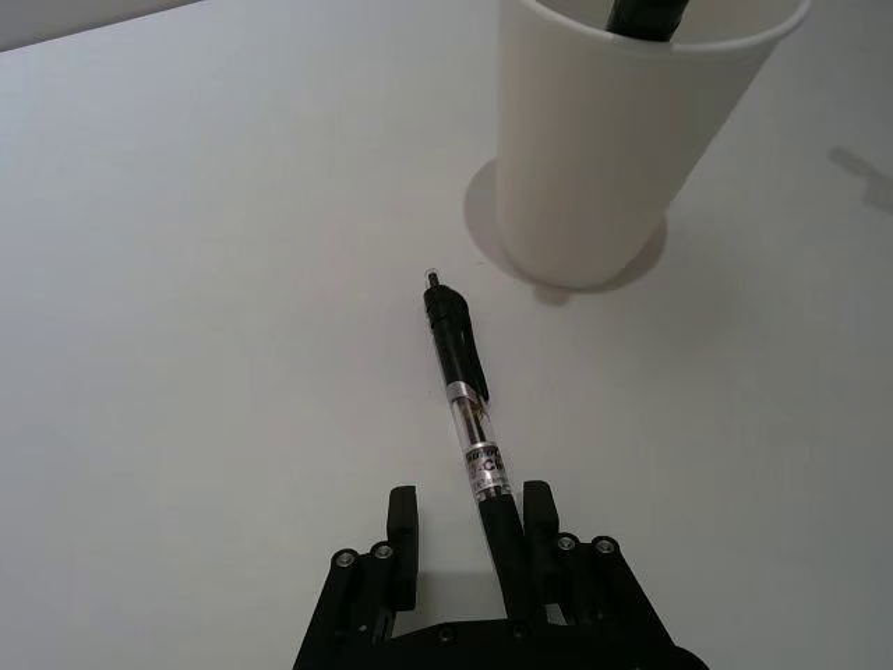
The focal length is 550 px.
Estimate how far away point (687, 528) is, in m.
0.185
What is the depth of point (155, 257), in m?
0.226
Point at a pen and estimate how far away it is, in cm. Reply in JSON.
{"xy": [624, 21], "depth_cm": 12.6}
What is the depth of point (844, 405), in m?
0.213
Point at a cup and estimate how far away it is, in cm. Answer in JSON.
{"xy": [609, 117], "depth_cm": 14.6}
